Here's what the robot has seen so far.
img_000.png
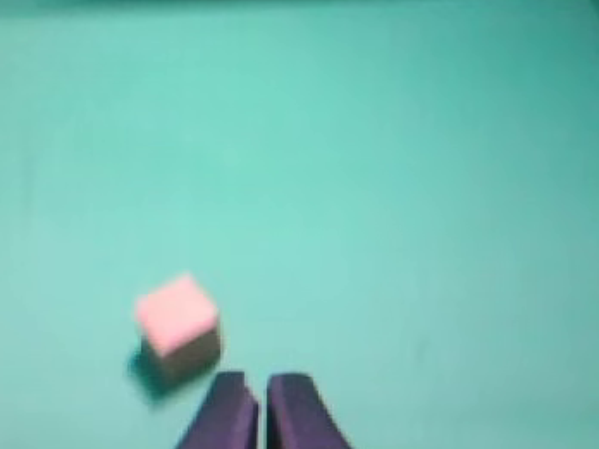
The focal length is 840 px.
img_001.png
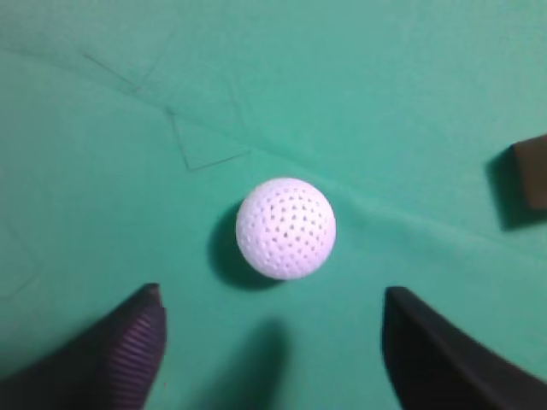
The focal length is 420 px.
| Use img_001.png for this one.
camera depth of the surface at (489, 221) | 0.195 meters. |
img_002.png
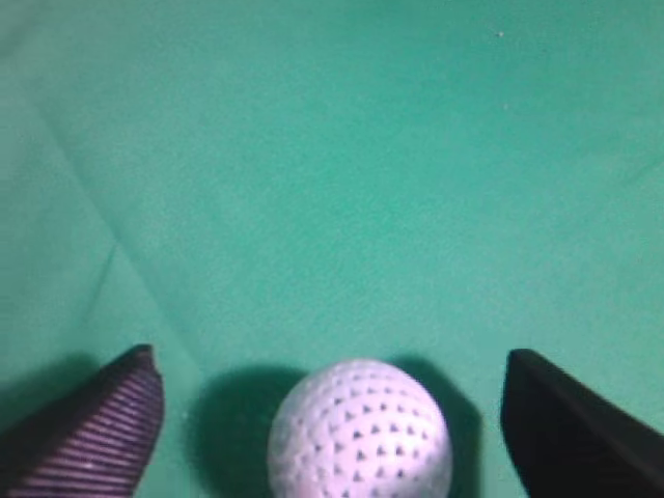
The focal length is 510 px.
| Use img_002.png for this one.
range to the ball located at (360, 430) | 0.094 meters. |
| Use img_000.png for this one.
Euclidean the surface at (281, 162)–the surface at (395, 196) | 0.073 meters. |
